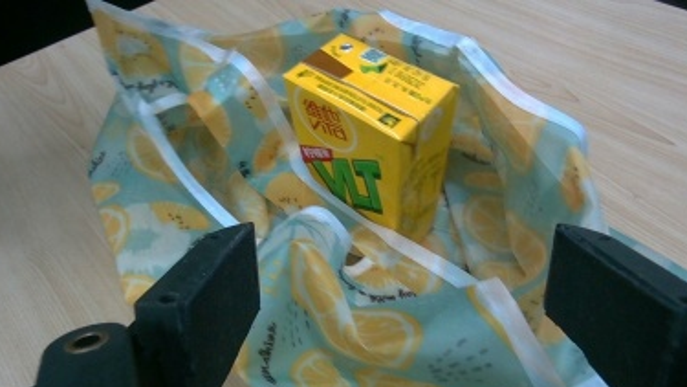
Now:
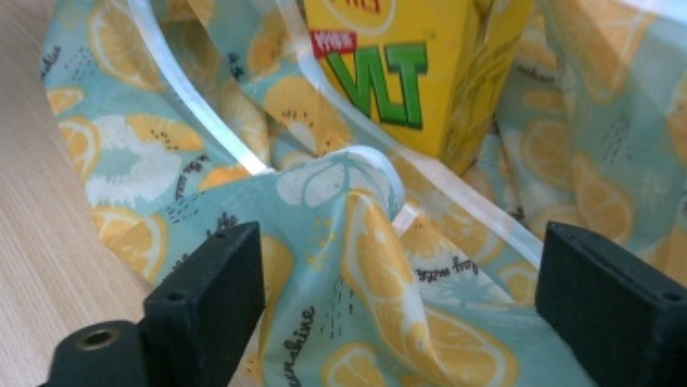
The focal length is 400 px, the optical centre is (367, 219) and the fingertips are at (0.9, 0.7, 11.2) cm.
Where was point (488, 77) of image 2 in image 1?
[428, 175]
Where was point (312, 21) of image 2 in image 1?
[300, 138]
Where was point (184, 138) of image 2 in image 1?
[193, 219]
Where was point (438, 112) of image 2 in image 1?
[392, 202]
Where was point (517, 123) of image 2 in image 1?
[461, 198]
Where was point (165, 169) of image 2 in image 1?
[178, 244]
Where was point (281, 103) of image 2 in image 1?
[278, 192]
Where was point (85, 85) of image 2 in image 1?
[121, 180]
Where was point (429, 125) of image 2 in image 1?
[387, 210]
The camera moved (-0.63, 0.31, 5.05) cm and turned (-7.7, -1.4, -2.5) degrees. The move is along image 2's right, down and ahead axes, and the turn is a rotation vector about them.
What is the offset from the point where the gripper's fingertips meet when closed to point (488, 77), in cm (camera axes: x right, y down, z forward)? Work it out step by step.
Match in image 1: (428, 175)
Lens distortion: small
Corrected for the turn = (428, 175) rotated by (7.7, 1.4, 2.5) degrees = (443, 122)
Parallax in x = 443 - 488 = -45 px
Pixels from centre = 443 - 367 = 76 px
Depth = (focal length * move right - pixels from centre * move ahead) / parallax = (400 * (-0.63) - 76 * 5.05) / (-45) = (-252 - 383.8) / (-45) = -635.8 / (-45) = 14.1 cm
Right of the camera = (x - centre x) * depth / focal length = (488 - 367) * 14.1 / 400 = 4.3 cm
Down from the camera = (y - centre y) * depth / focal length = (77 - 219) * 14.1 / 400 = -5.0 cm
Offset = (right, down, depth) - fingertips = (4.3, -5.0, 14.1) - (0.9, 0.7, 11.2) = (3.4, -5.7, 2.9) cm
Between the fingers? no
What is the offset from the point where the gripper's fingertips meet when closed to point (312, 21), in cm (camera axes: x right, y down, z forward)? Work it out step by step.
Match in image 1: (300, 138)
Lens distortion: small
Corrected for the turn = (300, 138) rotated by (7.7, 1.4, 2.5) degrees = (313, 78)
Parallax in y = 78 - 21 = 57 px
Pixels from centre = 78 - 219 = -141 px
Depth = (focal length * move down - pixels from centre * move ahead) / parallax = (400 * 0.31 - (-141) * 5.05) / 57 = (124 - (-712.05)) / 57 = 836.05 / 57 = 14.7 cm
Right of the camera = (x - centre x) * depth / focal length = (312 - 367) * 14.7 / 400 = -2.0 cm
Down from the camera = (y - centre y) * depth / focal length = (21 - 219) * 14.7 / 400 = -7.3 cm
Offset = (right, down, depth) - fingertips = (-2.0, -7.3, 14.7) - (0.9, 0.7, 11.2) = (-2.9, -8.0, 3.5) cm
Between the fingers? no
